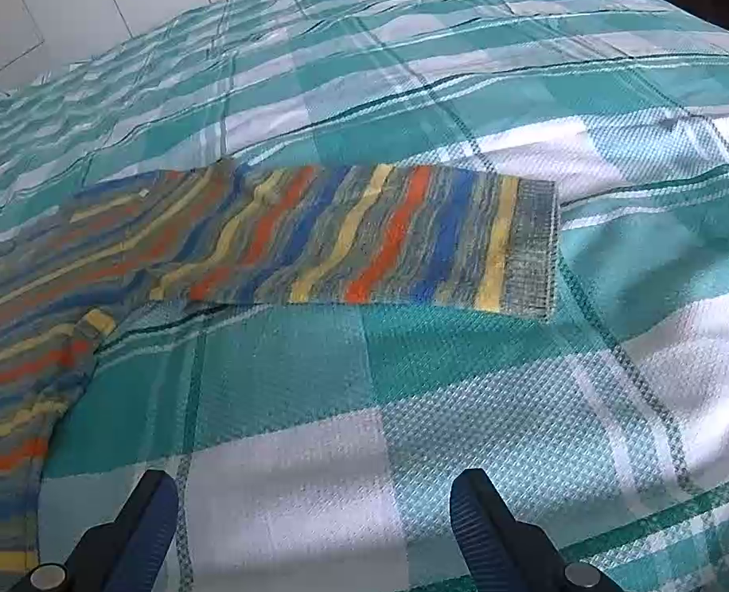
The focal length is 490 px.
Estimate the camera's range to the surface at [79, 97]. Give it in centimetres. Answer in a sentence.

The estimated depth of the surface at [79, 97] from the camera is 85.5 centimetres.

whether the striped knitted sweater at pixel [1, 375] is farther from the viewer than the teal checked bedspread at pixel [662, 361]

Yes.

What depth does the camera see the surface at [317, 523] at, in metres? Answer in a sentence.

The distance from the camera to the surface at [317, 523] is 0.141 metres.

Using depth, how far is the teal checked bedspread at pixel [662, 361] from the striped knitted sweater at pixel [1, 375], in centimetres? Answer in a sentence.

The distance of the teal checked bedspread at pixel [662, 361] from the striped knitted sweater at pixel [1, 375] is about 35.0 centimetres.

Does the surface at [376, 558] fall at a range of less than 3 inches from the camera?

No.

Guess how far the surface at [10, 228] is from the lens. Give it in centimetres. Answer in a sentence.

From the lens, the surface at [10, 228] is about 42.5 centimetres away.

